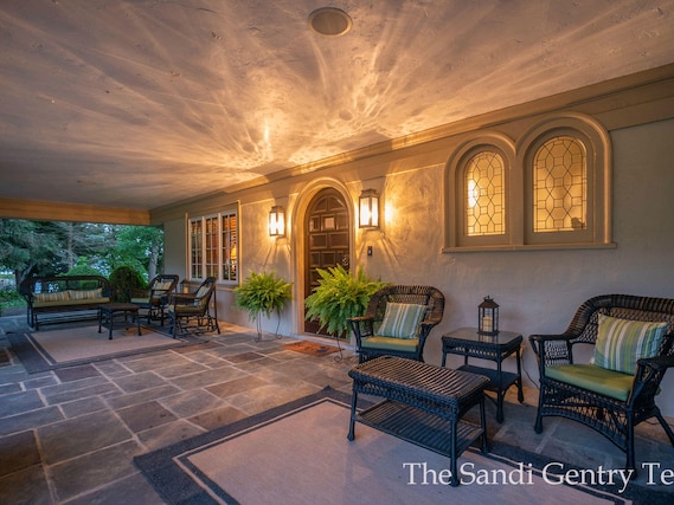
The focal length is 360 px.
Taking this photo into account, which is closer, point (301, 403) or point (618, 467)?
point (618, 467)

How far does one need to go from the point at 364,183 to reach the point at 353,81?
6.22 ft

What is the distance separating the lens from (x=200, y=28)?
2.22 metres

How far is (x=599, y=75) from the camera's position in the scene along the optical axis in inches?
108

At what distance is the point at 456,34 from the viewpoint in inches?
88.4

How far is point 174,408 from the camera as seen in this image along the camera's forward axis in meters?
3.00

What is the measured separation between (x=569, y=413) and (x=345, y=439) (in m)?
1.49

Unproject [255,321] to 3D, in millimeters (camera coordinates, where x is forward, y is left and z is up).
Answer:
(6418, 1424, -1205)

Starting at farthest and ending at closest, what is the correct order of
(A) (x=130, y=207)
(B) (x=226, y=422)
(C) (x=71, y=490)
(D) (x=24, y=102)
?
(A) (x=130, y=207) → (D) (x=24, y=102) → (B) (x=226, y=422) → (C) (x=71, y=490)

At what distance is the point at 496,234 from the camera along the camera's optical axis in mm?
3579

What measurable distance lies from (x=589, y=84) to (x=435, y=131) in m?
1.41

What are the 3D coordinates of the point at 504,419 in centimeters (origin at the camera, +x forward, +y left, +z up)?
(269, -127, -126)

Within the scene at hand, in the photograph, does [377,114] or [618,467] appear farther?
[377,114]

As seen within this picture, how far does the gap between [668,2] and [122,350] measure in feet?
20.4

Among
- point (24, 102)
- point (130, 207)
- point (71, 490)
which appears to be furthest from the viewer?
point (130, 207)

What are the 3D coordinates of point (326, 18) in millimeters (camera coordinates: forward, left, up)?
(2114, 59, 1367)

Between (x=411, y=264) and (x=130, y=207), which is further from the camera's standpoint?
(x=130, y=207)

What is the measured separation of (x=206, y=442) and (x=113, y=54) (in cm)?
266

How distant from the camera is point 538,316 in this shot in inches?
128

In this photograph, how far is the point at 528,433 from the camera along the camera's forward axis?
247 centimetres

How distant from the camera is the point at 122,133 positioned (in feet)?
13.2

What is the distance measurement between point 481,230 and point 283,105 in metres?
2.31

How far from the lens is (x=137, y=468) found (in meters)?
2.14
